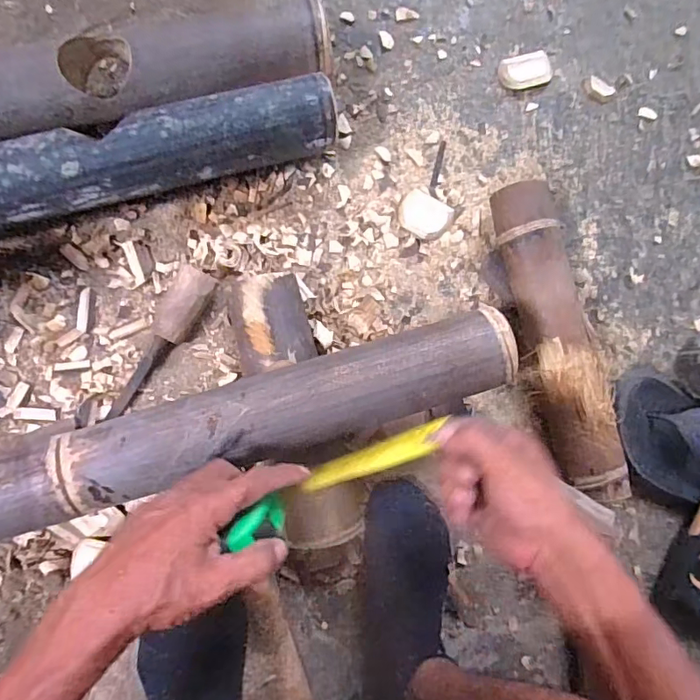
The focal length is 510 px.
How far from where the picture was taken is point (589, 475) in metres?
0.533

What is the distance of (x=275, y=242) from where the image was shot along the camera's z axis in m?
0.576

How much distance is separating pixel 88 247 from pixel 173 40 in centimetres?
22.9

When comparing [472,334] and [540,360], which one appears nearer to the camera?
[472,334]

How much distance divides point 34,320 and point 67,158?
174 millimetres

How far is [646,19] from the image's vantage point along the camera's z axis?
632 millimetres

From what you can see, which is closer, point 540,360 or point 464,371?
point 464,371

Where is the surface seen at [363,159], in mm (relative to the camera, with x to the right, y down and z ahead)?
(16, -224, 598)

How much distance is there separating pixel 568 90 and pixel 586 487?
469mm

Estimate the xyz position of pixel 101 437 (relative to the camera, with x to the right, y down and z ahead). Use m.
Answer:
(-0.222, 0.078, 0.454)

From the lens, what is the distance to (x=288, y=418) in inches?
17.93

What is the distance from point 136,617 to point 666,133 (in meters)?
0.746

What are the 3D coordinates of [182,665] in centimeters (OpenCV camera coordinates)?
(-15.2, 28.8, 46.5)

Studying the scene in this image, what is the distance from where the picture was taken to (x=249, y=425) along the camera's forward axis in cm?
45.3

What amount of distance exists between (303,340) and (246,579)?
0.249 meters

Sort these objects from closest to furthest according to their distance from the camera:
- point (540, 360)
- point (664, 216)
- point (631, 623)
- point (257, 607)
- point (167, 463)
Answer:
point (631, 623), point (167, 463), point (257, 607), point (540, 360), point (664, 216)

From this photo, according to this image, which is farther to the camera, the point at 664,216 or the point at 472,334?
the point at 664,216

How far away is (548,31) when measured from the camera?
0.623m

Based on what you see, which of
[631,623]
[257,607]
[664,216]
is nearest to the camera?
[631,623]

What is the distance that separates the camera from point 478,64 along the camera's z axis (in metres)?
0.613

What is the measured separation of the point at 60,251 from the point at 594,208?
61.2 centimetres

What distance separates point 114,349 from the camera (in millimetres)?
549

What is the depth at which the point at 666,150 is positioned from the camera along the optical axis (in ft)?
2.063
